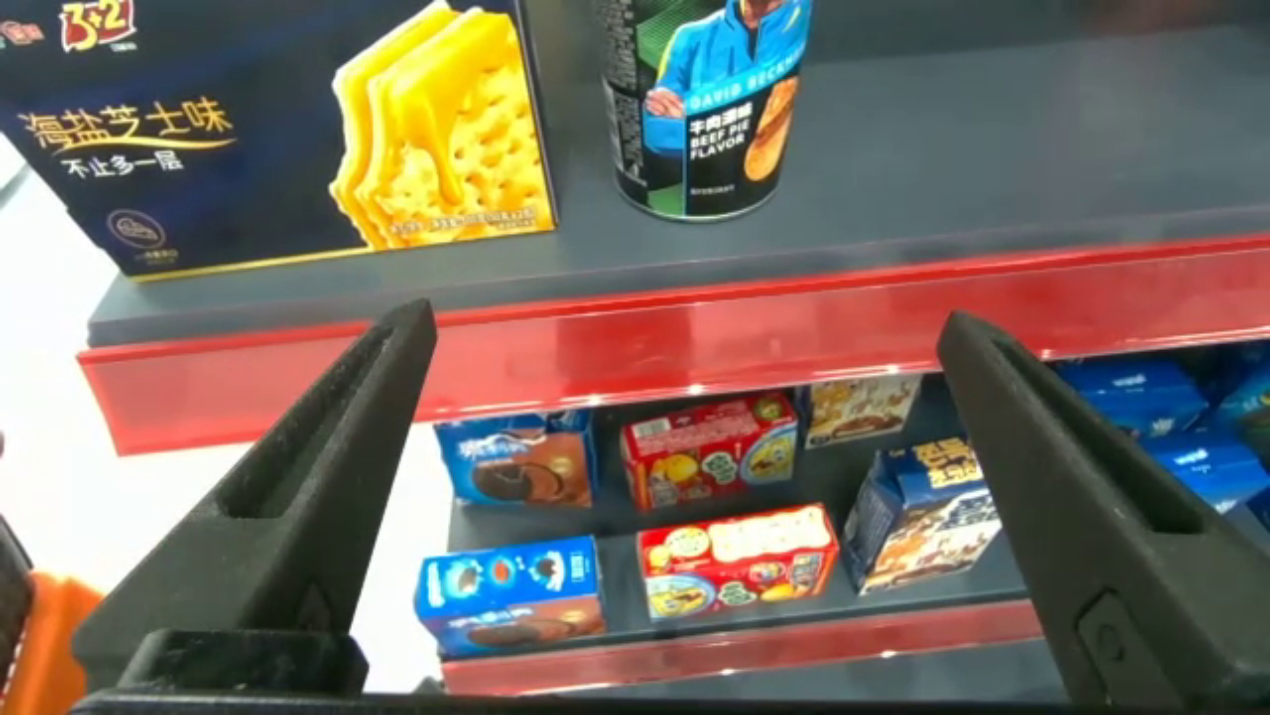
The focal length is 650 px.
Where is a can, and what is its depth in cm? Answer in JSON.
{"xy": [703, 62], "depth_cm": 22.1}
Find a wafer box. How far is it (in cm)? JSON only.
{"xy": [249, 132], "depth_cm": 22.4}
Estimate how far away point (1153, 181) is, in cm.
27.1
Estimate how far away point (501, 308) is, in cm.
24.6
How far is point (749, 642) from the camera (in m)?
0.568
